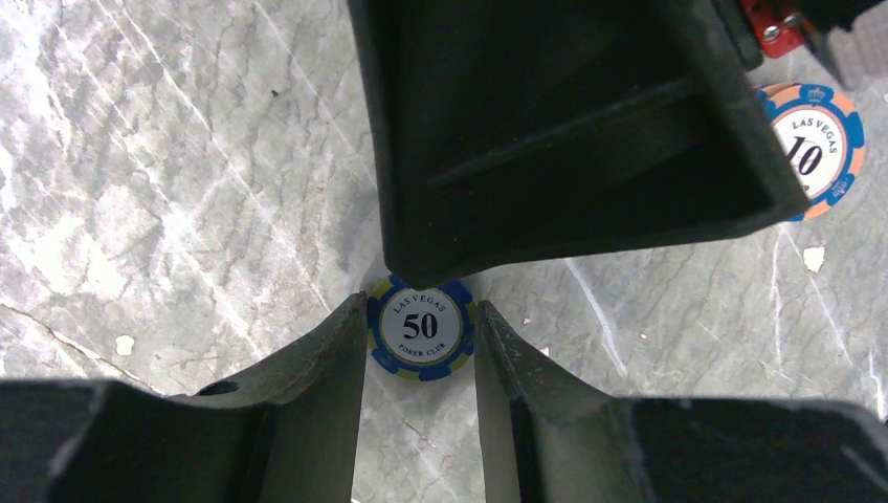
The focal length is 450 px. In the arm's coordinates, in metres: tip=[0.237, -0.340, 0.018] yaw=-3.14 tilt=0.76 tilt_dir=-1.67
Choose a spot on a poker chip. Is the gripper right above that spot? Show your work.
Poker chip: at (812, 114)
Going straight down, the gripper lands at: (424, 306)
Offset right in the image ≈ 0.112 m
Offset up in the image ≈ 0.062 m
Image right, in the arm's axes = (cos(yaw), sin(yaw)) = (cos(-3.14), sin(-3.14)) = (-1.000, -0.002)
Image up, in the arm's axes = (-sin(yaw), cos(yaw)) = (0.002, -1.000)
Move = offset right × image right + offset up × image up = 0.112 × (-1.000, -0.002) + 0.062 × (0.002, -1.000) = (-0.112, -0.062) m
New position = tip + move = (0.237, -0.340) + (-0.112, -0.062) = (0.125, -0.402) m
Length of the move = √((-0.112)² + (-0.062)²) = 0.128 m
Lined up (within 0.02 m)? 0.128 ≥ 0.02, so no
